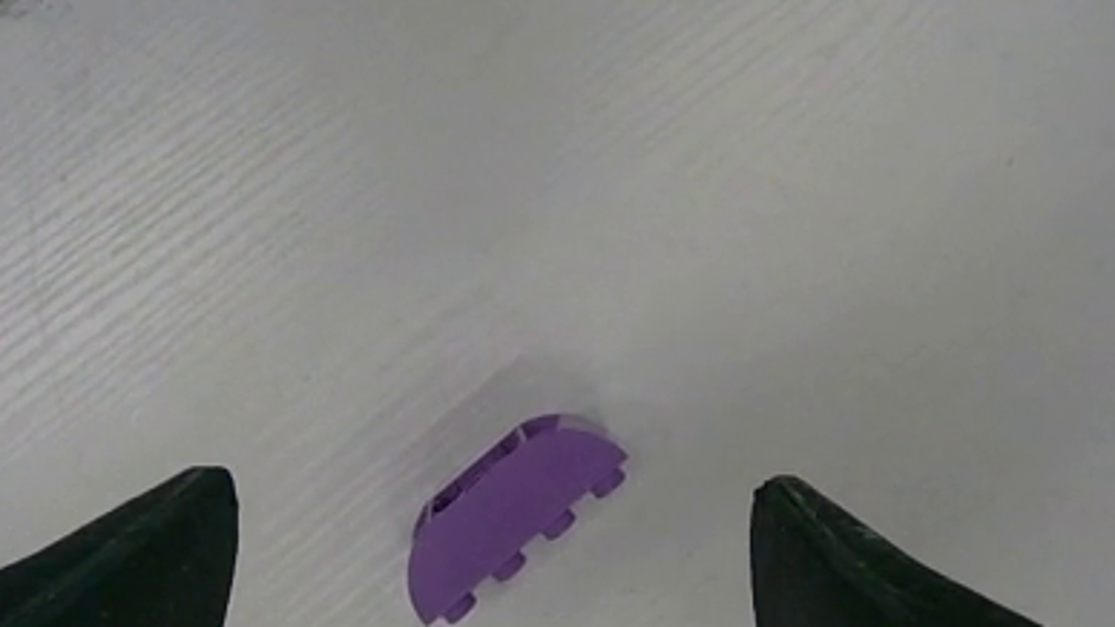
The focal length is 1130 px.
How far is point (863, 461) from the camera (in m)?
0.303
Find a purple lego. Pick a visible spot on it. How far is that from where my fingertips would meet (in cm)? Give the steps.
Where the fingertips would meet: pixel (484, 496), depth ≈ 14.9 cm
Purple lego: pixel (515, 496), depth ≈ 26.6 cm
Ahead = object depth - fingertip depth = 26.6 - 14.9 = 11.7 cm
Right of the fingertips ≈ 0.3 cm
Down from the fingertips ≈ 1.3 cm
Straight-line distance = √(ahead² + right² + down²) = √(11.7² + 0.3² + 1.3²) = 11.8 cm
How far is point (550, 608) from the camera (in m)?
0.301
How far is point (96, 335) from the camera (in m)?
0.288
